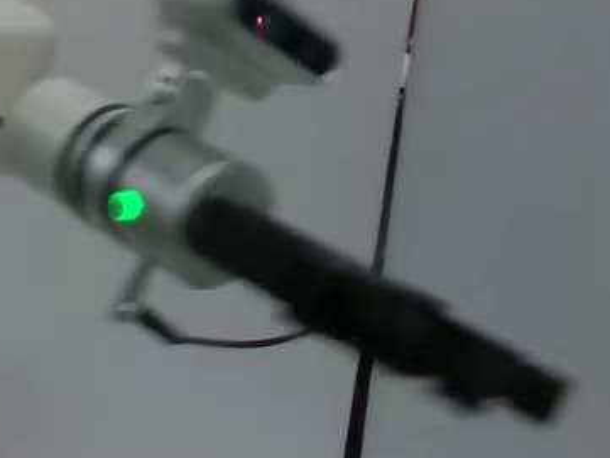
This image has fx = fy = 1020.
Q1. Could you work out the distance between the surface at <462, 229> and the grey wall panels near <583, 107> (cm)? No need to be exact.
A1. Approximately 16 cm.

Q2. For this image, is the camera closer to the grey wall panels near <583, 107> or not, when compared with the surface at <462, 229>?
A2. Yes.

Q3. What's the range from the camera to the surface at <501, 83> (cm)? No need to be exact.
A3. It's about 81 cm away.

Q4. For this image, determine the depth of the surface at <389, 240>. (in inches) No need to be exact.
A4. 37 in from the camera.

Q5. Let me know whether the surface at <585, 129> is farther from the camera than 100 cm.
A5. No.

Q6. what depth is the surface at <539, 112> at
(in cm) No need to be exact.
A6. The surface at <539, 112> sits about 77 cm away.

